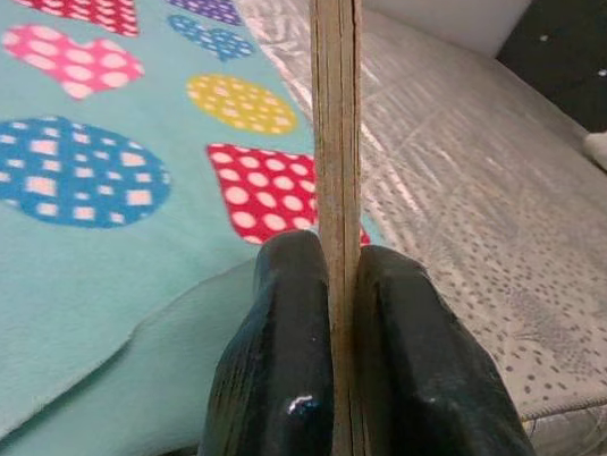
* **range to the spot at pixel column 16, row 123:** 14 inches
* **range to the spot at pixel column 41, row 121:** 14 inches
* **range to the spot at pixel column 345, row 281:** 4 inches
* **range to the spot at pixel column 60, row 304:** 10 inches
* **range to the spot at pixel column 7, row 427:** 7 inches
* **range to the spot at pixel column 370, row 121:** 27 inches
